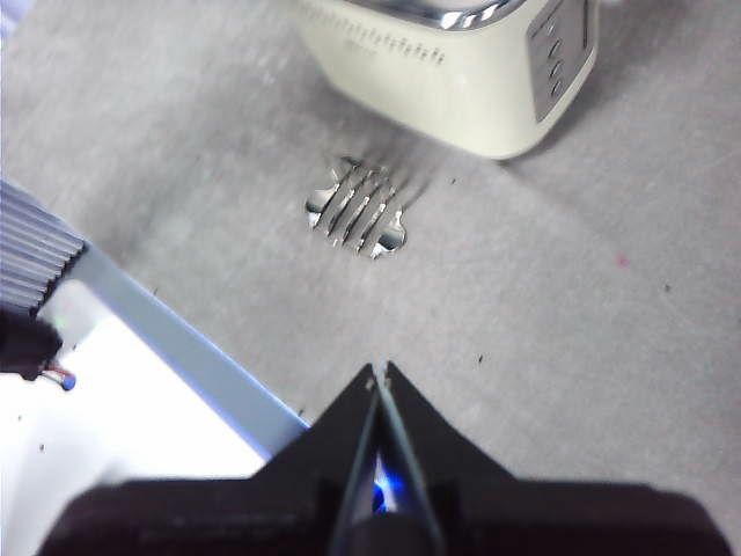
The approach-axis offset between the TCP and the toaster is 26.7 centimetres.
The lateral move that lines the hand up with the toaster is 6.7 centimetres right.
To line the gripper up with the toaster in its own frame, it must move 7.1 centimetres up.
